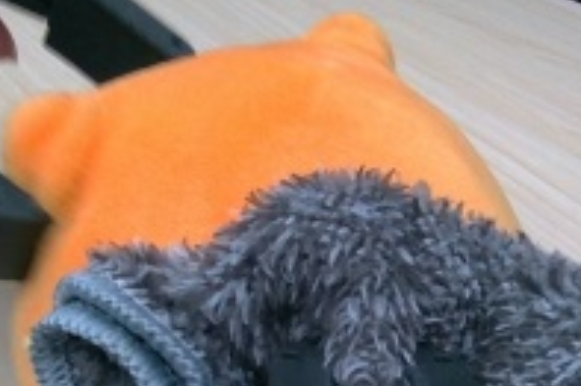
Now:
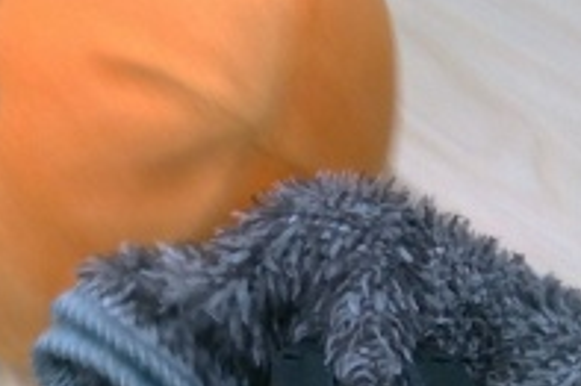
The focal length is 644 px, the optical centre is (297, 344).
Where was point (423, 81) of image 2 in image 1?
hidden
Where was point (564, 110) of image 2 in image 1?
hidden
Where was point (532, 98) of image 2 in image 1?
hidden
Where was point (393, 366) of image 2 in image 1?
moved
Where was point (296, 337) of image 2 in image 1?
moved
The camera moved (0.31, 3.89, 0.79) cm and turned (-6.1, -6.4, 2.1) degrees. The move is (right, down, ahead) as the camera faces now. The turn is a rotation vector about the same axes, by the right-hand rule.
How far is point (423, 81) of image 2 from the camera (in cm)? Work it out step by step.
Same point in image 1: hidden, so can't triangulate
Depth ≈ 24.5 cm
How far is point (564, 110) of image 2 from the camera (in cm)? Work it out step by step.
Same point in image 1: hidden, so can't triangulate
Depth ≈ 22.8 cm
